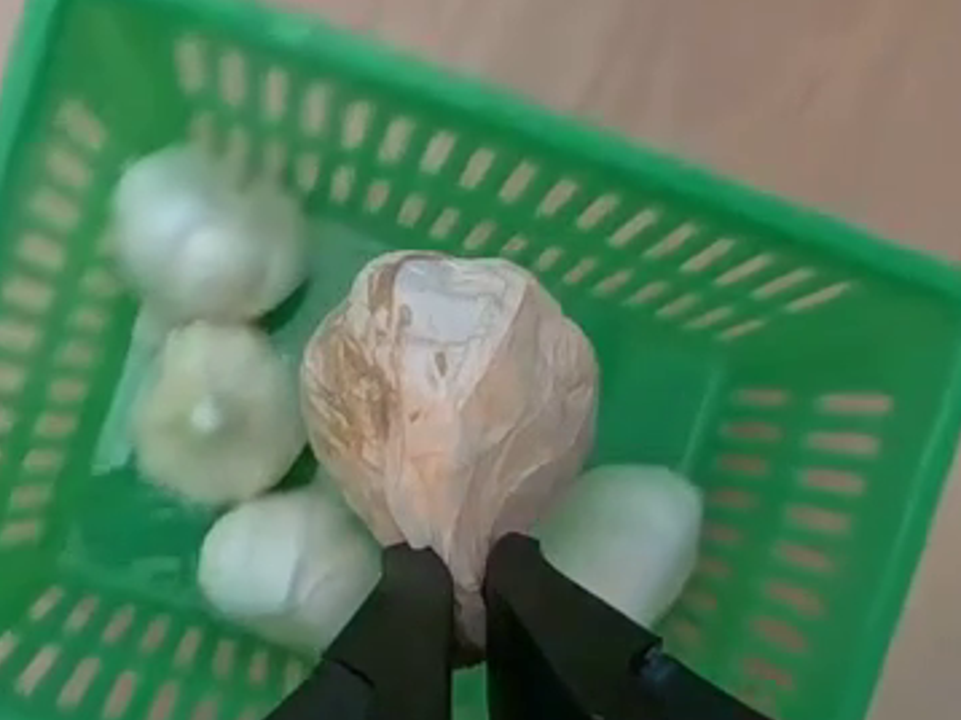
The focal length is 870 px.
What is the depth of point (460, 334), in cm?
11.5
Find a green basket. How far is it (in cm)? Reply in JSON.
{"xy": [793, 337], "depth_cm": 16.2}
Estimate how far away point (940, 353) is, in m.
0.136
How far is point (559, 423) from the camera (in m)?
0.119
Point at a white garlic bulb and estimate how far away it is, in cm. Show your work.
Pixel: (216, 433)
Opposite edges: (218, 323), (218, 501)
Span in pixels = 501 - 323 = 178 px
Actual span ≈ 3.2 cm
Distance = focal length * actual span / span in pixels = 870 * 3.2 / 178 = 15.6 cm
